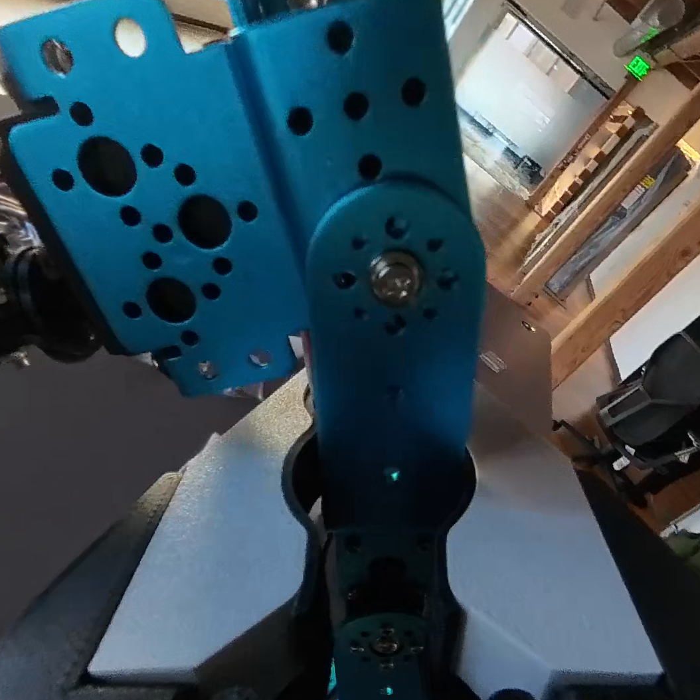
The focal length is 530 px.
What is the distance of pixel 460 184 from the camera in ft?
0.240

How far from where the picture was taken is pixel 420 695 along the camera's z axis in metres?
0.108

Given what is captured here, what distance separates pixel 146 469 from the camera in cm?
36.0

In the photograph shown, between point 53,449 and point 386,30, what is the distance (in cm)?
34.2

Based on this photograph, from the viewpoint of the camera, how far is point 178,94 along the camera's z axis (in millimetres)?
76

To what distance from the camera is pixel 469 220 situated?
0.073m

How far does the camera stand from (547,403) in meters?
0.850

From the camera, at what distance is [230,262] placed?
0.086 meters

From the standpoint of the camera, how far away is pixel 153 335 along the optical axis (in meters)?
0.091

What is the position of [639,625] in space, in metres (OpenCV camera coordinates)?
(0.037, 0.035, 0.062)

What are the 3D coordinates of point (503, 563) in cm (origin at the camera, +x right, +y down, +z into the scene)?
(2.2, 3.1, 7.2)

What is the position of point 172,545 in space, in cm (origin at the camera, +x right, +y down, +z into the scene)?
(-2.6, 3.0, 7.9)

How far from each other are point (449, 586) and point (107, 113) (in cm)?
7.8

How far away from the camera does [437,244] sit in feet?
0.247
